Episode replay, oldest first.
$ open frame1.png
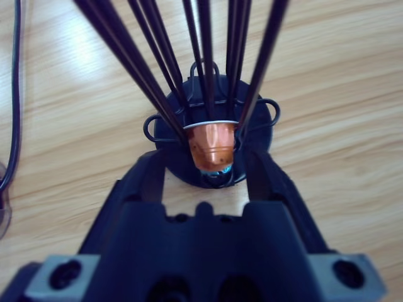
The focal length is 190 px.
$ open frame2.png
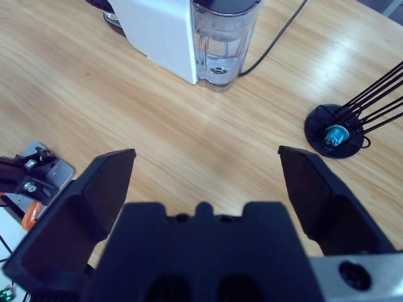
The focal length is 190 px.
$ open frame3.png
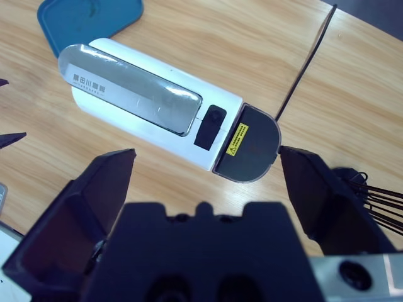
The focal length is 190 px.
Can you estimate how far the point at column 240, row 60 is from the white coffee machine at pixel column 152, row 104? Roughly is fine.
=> 29cm
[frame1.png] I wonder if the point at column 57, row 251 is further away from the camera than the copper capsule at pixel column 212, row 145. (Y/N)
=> Y
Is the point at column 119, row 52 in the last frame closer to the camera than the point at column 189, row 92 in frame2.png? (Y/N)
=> Y
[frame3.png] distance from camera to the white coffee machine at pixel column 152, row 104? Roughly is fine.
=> 21cm
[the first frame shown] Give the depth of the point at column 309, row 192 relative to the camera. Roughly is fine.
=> 16cm
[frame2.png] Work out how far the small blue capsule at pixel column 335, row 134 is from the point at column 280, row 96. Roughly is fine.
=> 13cm
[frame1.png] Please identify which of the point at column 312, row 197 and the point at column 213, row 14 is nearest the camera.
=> the point at column 312, row 197
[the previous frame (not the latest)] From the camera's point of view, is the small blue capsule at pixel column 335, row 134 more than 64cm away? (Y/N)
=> N
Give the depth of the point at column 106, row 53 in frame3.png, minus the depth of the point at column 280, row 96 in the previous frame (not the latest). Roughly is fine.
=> -17cm
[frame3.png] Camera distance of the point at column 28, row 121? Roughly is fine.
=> 45cm
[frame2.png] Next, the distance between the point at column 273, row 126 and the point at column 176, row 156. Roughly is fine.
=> 20cm
